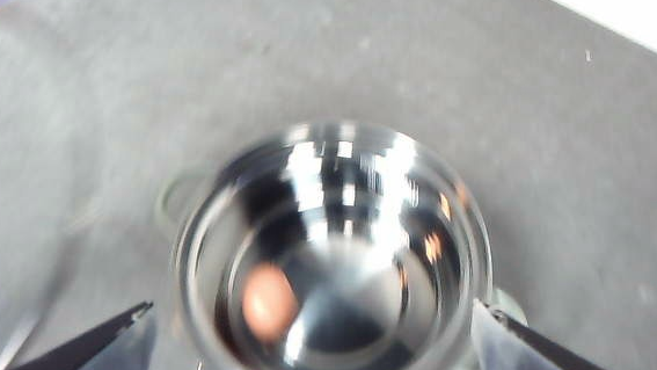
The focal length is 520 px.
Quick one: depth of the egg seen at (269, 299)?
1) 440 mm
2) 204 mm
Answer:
1)
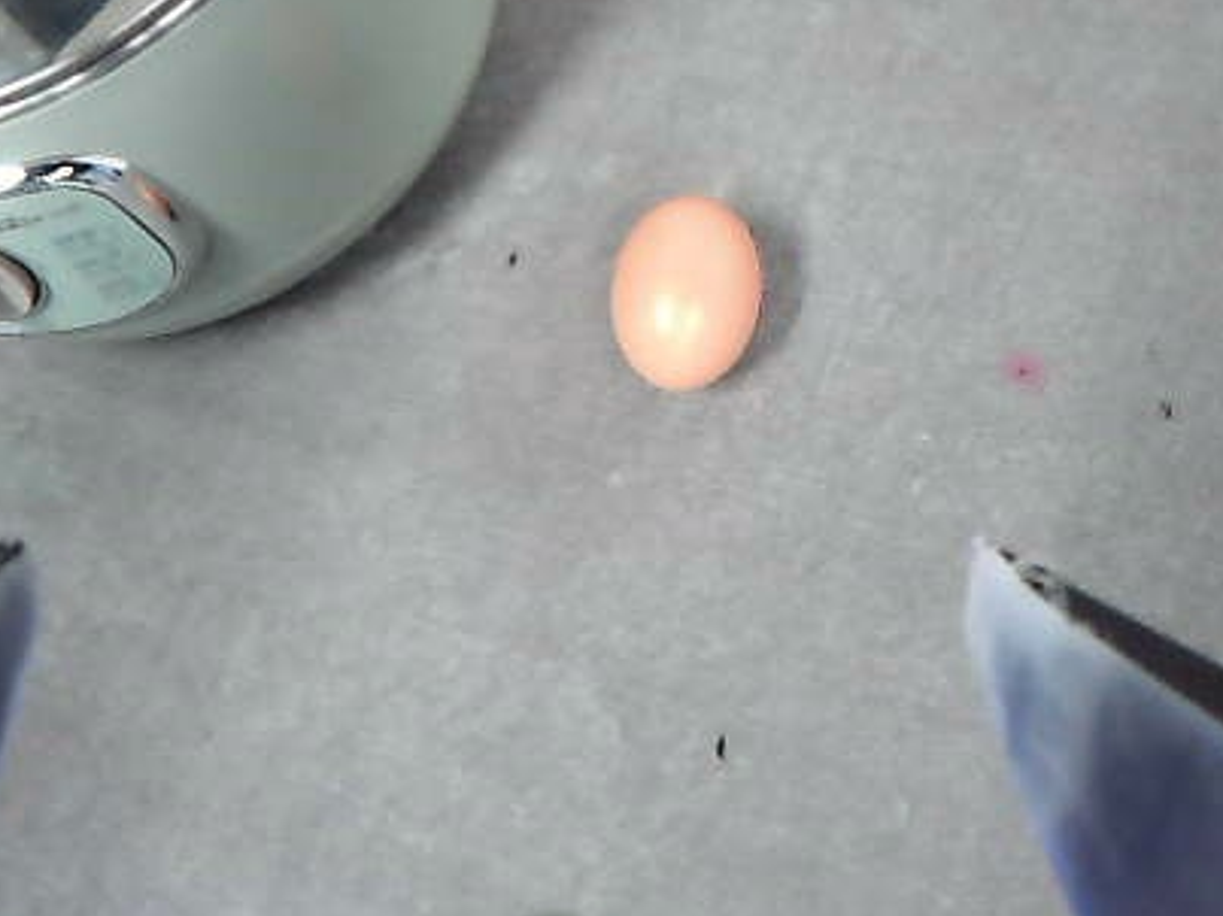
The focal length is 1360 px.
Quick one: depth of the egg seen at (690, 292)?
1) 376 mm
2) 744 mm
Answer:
1)
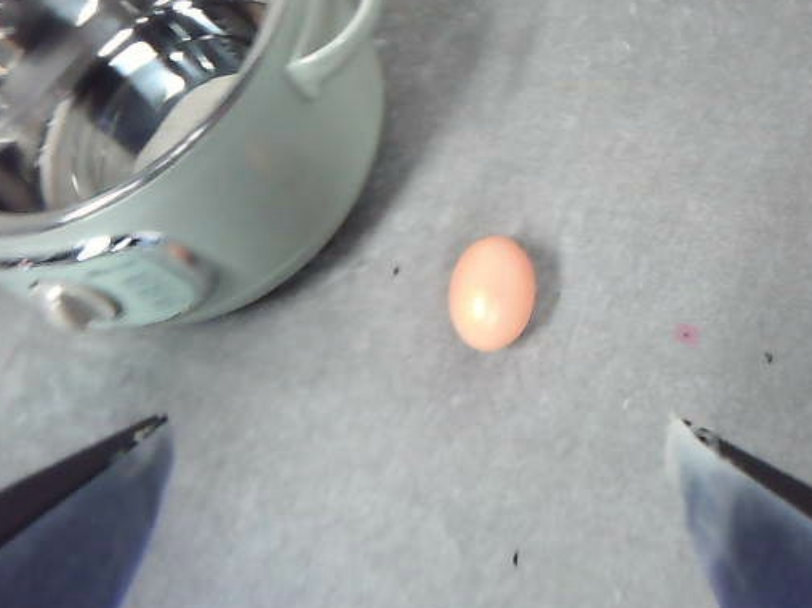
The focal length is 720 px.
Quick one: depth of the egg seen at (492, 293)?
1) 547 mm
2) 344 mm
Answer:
2)
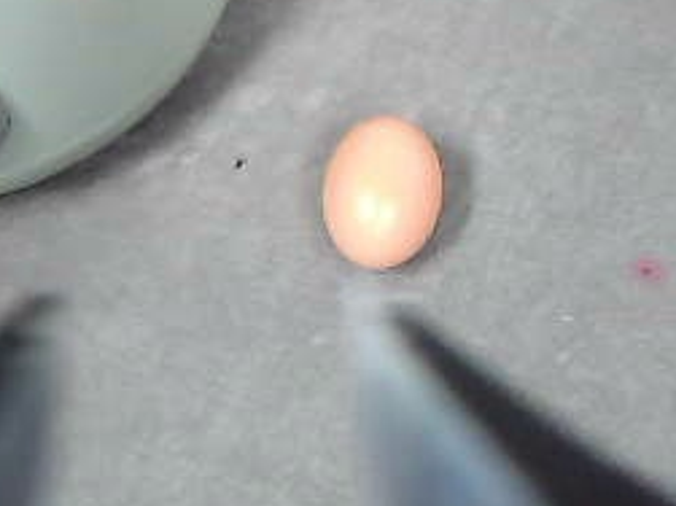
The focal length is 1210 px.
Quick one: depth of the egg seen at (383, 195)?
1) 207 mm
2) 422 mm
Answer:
2)
